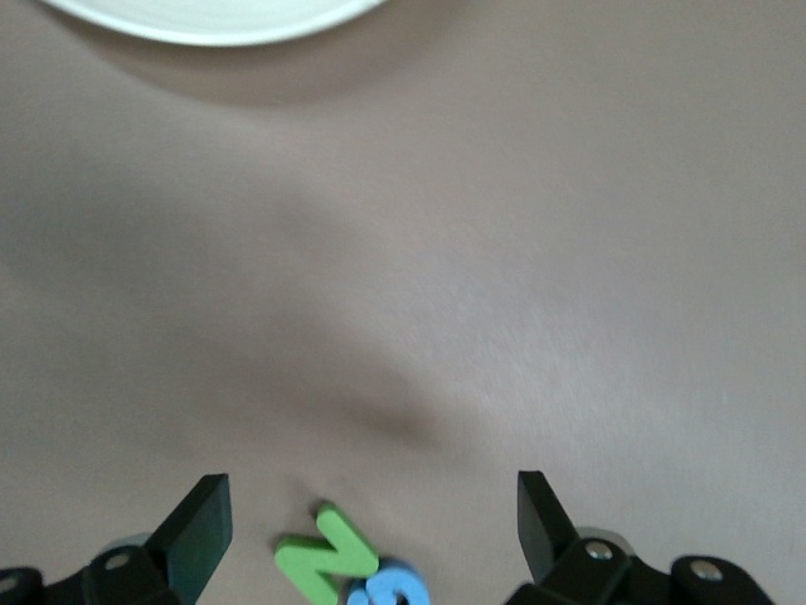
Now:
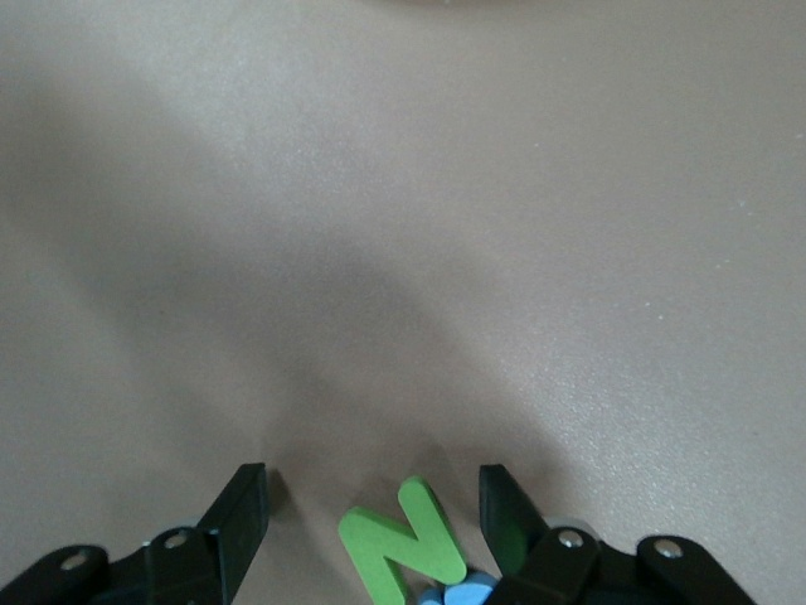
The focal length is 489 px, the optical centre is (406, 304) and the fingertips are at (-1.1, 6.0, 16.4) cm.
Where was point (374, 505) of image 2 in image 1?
[299, 531]
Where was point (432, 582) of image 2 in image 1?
[355, 580]
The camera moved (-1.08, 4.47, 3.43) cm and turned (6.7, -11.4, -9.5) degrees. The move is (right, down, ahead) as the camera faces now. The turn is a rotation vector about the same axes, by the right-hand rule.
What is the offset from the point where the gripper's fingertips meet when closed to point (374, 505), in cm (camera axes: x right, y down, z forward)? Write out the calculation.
In image 1: (299, 531)
Lens distortion: small
With the camera's turn undone = (299, 531) rotated by (-6.7, 11.4, 9.5) degrees = (353, 582)
Parallax in y = 582 - 505 = 77 px
Pixels from centre = 582 - 304 = 278 px
Depth = (focal length × move down - pixels from centre × move ahead) / parallax = (489 × 4.47 - 278 × 3.43) / 77 = (2185.83 - 953.54) / 77 = 1232.29 / 77 = 16.0 cm
Right of the camera = (x - centre x) × depth / focal length = (374 - 406) × 16.0 / 489 = -1.0 cm
Down from the camera = (y - centre y) × depth / focal length = (505 - 304) × 16.0 / 489 = 6.6 cm
Offset = (right, down, depth) - fingertips = (-1.0, 6.6, 16.0) - (-1.1, 6.0, 16.4) = (0.1, 0.6, -0.4) cm
If I closed now, would that point be between the fingertips? yes
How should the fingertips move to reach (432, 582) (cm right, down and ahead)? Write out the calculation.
In image 1: (355, 580)
Lens distortion: small
With the camera's turn undone = (355, 580) rotated by (-6.7, 11.4, 9.5) degrees = (399, 652)
Parallax in y = 652 - 582 = 70 px
Pixels from centre = 652 - 304 = 348 px
Depth = (focal length × move down - pixels from centre × move ahead) / parallax = (489 × 4.47 - 348 × 3.43) / 70 = (2185.83 - 1193.64) / 70 = 992.19 / 70 = 14.2 cm
Right of the camera = (x - centre x) × depth / focal length = (432 - 406) × 14.2 / 489 = 0.8 cm
Down from the camera = (y - centre y) × depth / focal length = (582 - 304) × 14.2 / 489 = 8.1 cm
Offset = (right, down, depth) - fingertips = (0.8, 8.1, 14.2) - (-1.1, 6.0, 16.4) = (1.9, 2.1, -2.2) cm
If I closed now, would that point be between the fingertips? no
